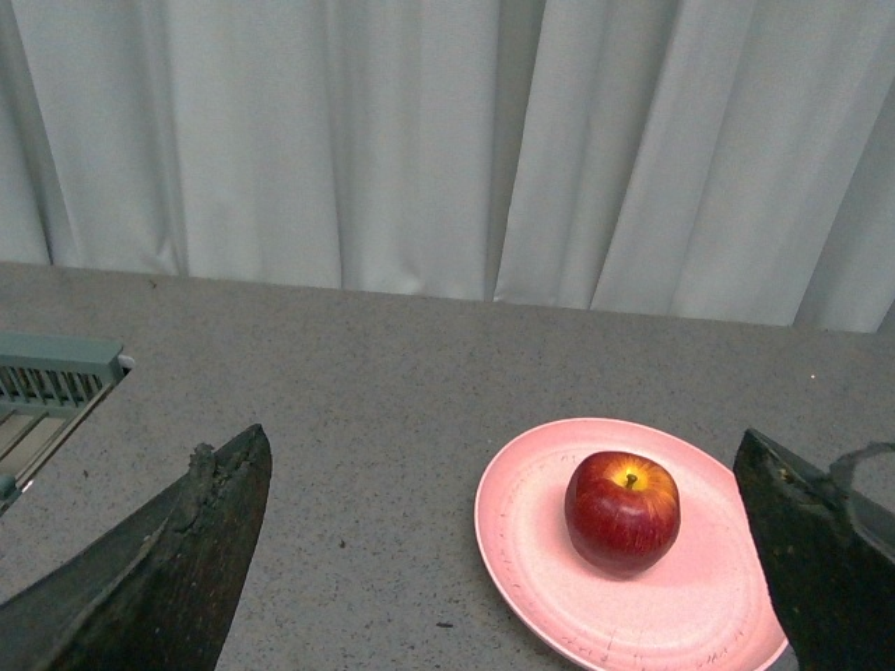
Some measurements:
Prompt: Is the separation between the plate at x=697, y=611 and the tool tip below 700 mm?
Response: Yes

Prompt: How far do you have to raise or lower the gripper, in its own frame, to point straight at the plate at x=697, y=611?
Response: Down 274 mm

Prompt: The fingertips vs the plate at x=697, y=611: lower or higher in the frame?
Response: Higher

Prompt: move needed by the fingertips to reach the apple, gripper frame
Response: Right 105 mm, down 201 mm, forward 183 mm

